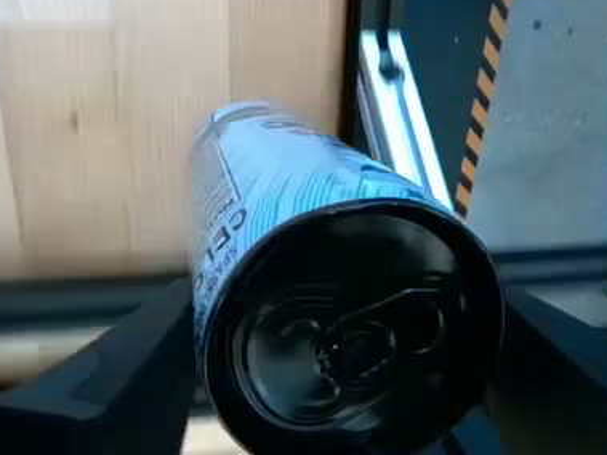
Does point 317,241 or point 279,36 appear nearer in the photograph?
point 317,241

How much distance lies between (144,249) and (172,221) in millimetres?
19

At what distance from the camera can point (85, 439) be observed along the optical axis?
0.060 m

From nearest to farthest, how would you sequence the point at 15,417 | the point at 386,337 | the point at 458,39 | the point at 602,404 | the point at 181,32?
the point at 15,417 → the point at 602,404 → the point at 386,337 → the point at 181,32 → the point at 458,39

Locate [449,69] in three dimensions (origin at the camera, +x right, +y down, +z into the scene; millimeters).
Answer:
(66, -72, 239)

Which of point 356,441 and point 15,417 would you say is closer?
point 15,417

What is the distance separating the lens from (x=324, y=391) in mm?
87

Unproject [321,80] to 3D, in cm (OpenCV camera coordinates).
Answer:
(0.7, -6.5, 23.0)

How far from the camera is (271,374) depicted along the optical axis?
0.085 m

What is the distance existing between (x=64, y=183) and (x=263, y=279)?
0.174 m

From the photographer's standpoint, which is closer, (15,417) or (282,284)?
(15,417)

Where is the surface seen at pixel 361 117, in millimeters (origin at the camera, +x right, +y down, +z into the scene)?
(25, -49, 232)

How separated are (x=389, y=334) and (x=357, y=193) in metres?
0.024

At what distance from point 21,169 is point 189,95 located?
0.079m

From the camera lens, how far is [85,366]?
0.067m

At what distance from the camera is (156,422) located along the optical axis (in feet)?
0.269

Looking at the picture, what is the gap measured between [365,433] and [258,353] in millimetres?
24

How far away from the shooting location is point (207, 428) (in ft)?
0.896

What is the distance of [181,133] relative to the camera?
224 mm

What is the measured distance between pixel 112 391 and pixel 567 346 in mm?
63

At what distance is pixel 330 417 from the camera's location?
0.088m

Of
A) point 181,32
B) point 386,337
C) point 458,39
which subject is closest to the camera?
point 386,337

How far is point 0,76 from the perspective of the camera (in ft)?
0.655
